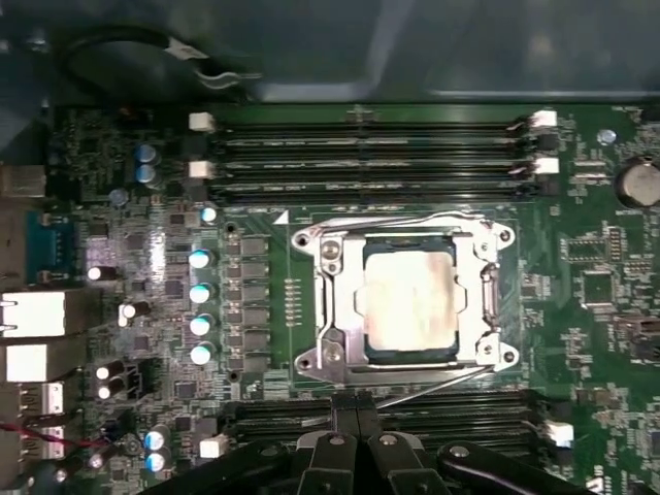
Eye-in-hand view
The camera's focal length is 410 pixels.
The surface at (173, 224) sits 18.3 centimetres from the camera.
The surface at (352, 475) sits 8.9 centimetres from the camera.
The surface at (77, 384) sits 17.6 centimetres from the camera.
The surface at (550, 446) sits 17.5 centimetres from the camera.
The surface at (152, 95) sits 17.6 centimetres from the camera.
